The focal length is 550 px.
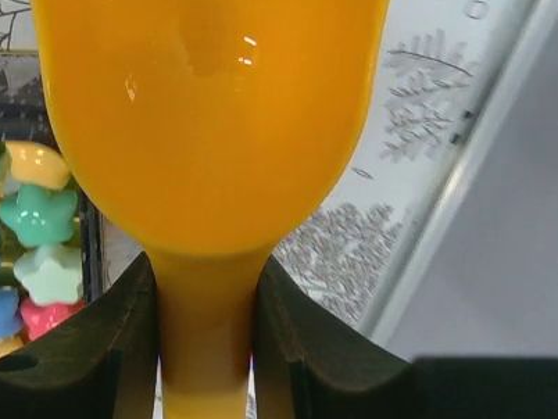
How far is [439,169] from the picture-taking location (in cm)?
21.0

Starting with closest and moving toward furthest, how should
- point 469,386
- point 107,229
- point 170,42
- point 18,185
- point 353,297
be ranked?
point 469,386, point 170,42, point 18,185, point 107,229, point 353,297

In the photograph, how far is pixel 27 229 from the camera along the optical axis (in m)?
0.161

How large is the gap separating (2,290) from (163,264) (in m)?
0.100

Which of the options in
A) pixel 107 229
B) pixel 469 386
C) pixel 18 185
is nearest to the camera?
pixel 469 386

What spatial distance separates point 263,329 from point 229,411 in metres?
0.047

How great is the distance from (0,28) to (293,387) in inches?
5.23

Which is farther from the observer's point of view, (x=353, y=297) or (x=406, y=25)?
(x=353, y=297)

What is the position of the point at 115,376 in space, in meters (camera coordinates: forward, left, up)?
(0.069, 0.021, -0.022)

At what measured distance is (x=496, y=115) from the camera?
0.204 m

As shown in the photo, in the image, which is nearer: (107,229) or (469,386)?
(469,386)

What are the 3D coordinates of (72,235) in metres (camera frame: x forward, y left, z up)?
(0.167, 0.065, -0.008)

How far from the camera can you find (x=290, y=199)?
0.339ft

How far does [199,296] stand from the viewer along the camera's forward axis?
11.4 cm

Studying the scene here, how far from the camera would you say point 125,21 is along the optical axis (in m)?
0.081

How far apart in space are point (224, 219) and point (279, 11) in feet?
0.126

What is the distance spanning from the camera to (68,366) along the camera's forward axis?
0.069m

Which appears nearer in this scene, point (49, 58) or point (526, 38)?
point (49, 58)

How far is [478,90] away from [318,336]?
0.450 feet

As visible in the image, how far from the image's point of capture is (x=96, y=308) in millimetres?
98

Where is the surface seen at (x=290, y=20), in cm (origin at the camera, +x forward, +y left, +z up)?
(8.5, -0.2, 3.0)

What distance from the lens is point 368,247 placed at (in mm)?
222

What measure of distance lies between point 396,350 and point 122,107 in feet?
0.681
